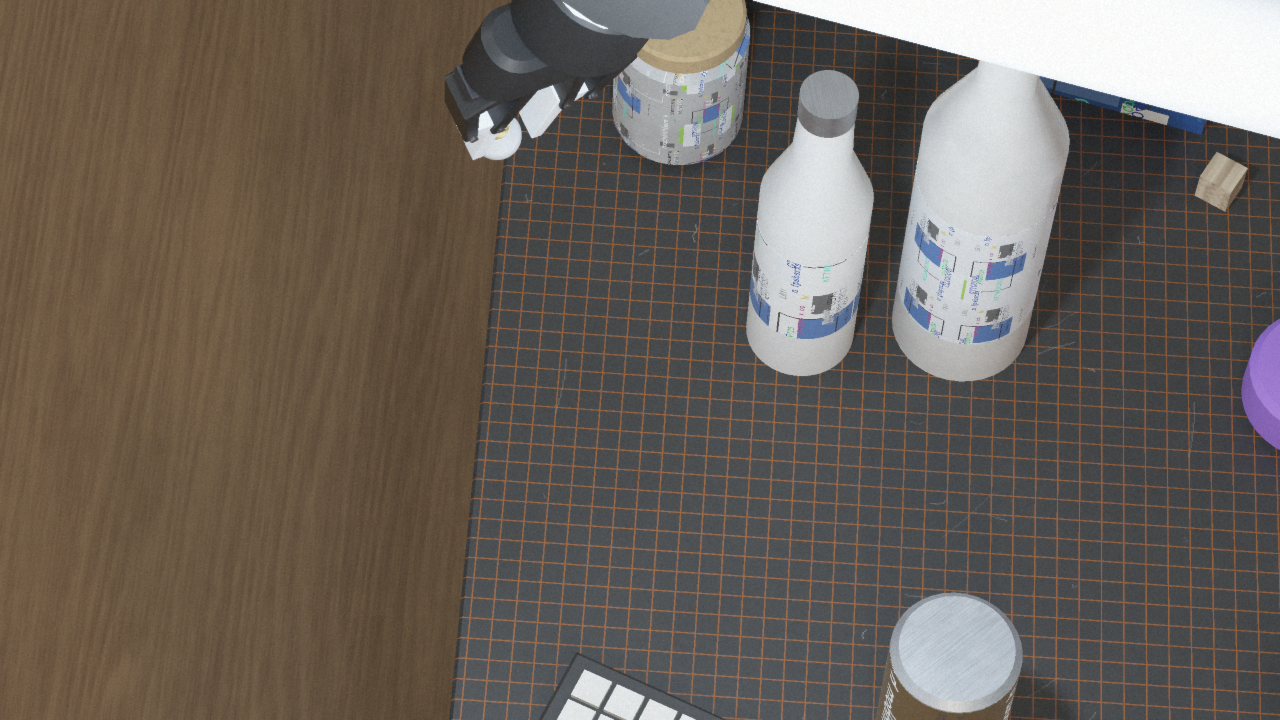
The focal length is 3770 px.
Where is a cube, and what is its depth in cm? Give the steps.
Pixel: (1221, 181)
Endpoints: (1210, 202), (1232, 160)
Span in the image = sqrt((1232 - 1210)**2 + (202 - 160)**2) = 47 px
Actual span ~ 2.7 cm
Distance from the camera = focal length * actual span / span in the image = 3770 * 2.7 / 47 = 216.6 cm
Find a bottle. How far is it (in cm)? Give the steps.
Pixel: (979, 223)
Endpoints: (910, 207), (1048, 238)
Span in the image = sqrt((1048 - 910)**2 + (238 - 207)**2) = 141 px
Actual span ~ 7.4 cm
Distance from the camera = focal length * actual span / span in the image = 3770 * 7.4 / 141 = 197.9 cm
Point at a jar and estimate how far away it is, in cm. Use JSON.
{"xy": [687, 89], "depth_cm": 208.3}
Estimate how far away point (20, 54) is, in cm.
330.5
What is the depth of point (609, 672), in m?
1.976
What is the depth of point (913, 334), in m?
2.071
